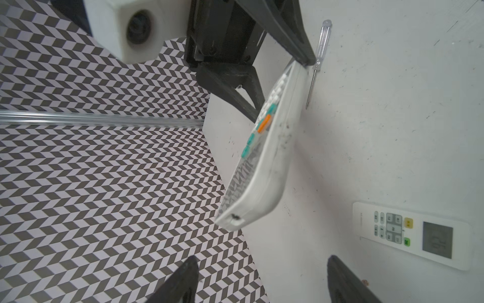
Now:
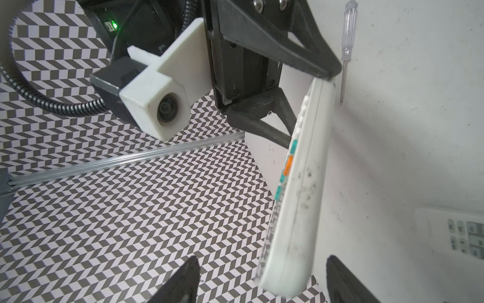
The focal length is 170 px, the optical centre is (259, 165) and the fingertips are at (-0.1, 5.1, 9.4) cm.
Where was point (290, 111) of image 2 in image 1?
[260, 90]
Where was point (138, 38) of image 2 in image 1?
out of view
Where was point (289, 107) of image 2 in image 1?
[259, 87]
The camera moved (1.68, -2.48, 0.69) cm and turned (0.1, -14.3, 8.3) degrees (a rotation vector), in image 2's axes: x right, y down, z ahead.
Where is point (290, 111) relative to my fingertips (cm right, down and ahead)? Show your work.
Match in image 1: (260, 90)
Lens distortion: small, but non-square pixels can throw off triangulation
Depth ≈ 17.4 cm
Right of the camera ≈ 3.2 cm
Down from the camera ≈ -5.2 cm
From the fingertips = (right, down, depth) − fingertips = (3.2, -5.2, 17.4) − (-0.1, 5.1, 9.4) = (3.3, -10.3, 8.0) cm
Between the fingers? no
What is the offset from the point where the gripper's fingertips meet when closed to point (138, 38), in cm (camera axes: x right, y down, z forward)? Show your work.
Match in image 1: out of view, so can't triangulate
Depth ≈ 15.7 cm
Right of the camera ≈ -11.3 cm
Down from the camera ≈ -11.0 cm
From the fingertips = (right, down, depth) − fingertips = (-11.3, -11.0, 15.7) − (-0.1, 5.1, 9.4) = (-11.2, -16.1, 6.3) cm
Between the fingers? no
